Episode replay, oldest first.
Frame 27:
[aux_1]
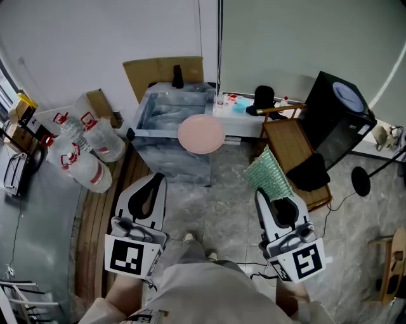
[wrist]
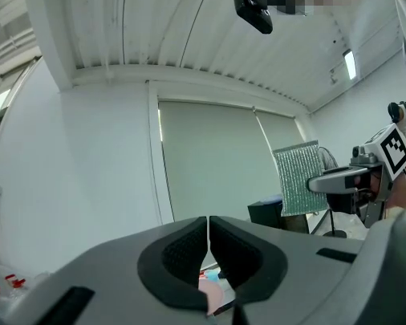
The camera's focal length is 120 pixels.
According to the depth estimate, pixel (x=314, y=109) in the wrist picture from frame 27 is 122 inches from the camera.
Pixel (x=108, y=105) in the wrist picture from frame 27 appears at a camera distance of 42 inches.
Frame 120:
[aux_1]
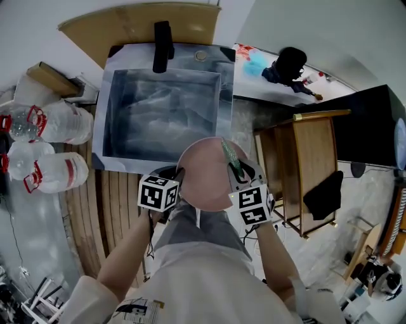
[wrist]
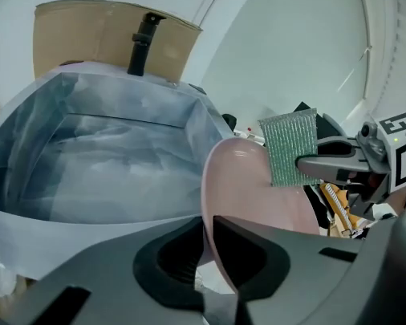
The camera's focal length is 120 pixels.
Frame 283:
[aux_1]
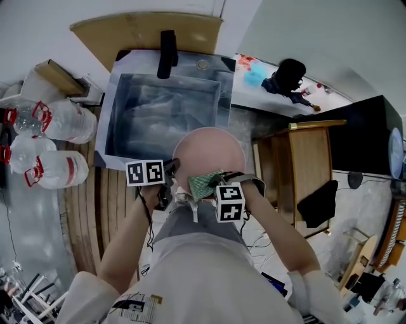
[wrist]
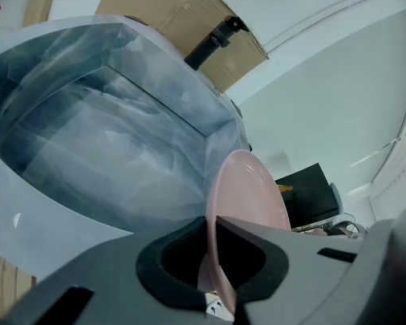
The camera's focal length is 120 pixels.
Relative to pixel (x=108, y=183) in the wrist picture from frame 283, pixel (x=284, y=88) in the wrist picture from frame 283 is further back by 16 inches.
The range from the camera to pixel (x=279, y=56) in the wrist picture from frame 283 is 11 inches.
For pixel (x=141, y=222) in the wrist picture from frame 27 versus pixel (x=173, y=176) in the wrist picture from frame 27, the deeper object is pixel (x=173, y=176) in the wrist picture from frame 27.
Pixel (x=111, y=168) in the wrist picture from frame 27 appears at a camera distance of 36 inches.
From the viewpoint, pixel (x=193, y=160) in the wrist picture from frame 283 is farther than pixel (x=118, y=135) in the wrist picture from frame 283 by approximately 5 inches.
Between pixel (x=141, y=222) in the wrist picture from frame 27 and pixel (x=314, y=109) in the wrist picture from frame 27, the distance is 215 inches.
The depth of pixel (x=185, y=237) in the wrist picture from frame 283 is 3 inches.
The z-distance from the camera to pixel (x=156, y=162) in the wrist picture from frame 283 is 10 inches.
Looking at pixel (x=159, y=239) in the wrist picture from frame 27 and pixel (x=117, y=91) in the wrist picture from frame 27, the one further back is pixel (x=117, y=91) in the wrist picture from frame 27.
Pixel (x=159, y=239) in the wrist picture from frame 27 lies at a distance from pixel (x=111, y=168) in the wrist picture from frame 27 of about 45 inches.
